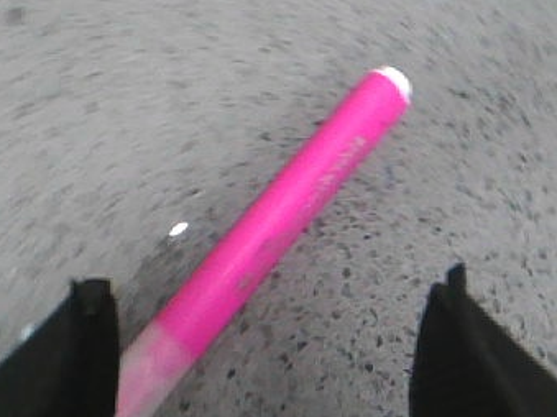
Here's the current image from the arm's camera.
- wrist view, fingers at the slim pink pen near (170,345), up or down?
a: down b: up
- a
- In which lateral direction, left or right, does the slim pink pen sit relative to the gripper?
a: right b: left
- b
